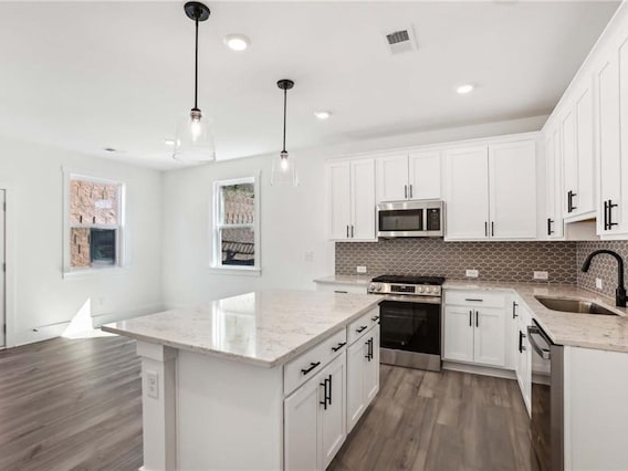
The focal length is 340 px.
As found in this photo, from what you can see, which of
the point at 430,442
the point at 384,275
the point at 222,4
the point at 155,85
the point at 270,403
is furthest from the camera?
the point at 384,275

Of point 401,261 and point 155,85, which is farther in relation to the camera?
point 401,261

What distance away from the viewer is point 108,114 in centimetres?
347

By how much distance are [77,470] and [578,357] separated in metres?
2.82

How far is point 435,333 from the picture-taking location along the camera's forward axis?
11.4ft

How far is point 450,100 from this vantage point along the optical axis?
3211 millimetres

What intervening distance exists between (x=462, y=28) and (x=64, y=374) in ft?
14.9

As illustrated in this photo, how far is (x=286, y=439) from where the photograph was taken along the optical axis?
4.90 ft

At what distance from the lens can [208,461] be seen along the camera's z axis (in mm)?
1672

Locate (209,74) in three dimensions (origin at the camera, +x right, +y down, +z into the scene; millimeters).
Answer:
(-823, -1265, 2655)

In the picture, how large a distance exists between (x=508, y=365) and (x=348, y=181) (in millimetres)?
2539

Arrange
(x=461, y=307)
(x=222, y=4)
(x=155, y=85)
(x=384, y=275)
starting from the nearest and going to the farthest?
(x=222, y=4) → (x=155, y=85) → (x=461, y=307) → (x=384, y=275)

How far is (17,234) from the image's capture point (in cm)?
425

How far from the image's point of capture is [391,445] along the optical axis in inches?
89.5

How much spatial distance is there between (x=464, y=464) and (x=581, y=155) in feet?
6.97

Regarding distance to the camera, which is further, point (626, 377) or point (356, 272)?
point (356, 272)

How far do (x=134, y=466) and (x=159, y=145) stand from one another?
12.4 ft

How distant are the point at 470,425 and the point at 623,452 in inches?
42.3

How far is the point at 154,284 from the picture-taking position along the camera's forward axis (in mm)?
6156

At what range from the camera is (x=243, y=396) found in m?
1.54

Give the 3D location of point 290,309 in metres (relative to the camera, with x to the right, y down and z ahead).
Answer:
(-0.16, 0.49, 2.28)

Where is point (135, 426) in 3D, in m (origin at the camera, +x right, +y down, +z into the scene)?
(-1.31, 1.40, 2.46)

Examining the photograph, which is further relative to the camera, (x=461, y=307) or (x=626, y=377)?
(x=461, y=307)
